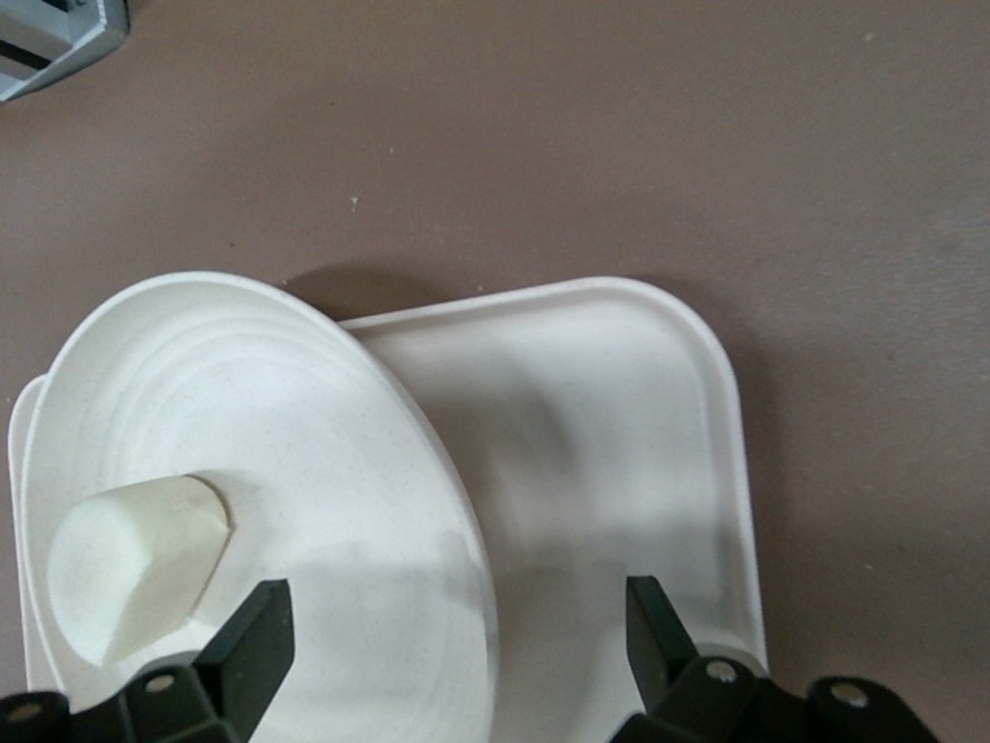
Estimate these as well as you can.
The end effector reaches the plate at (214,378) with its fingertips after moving 9.4cm left, 5.1cm up and 6.4cm forward.
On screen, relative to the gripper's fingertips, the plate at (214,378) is higher.
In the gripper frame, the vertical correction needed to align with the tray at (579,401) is 5.0cm up.
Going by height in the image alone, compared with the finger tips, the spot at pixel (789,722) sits lower.
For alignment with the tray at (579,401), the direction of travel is right.
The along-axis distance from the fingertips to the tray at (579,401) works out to 1.6cm.
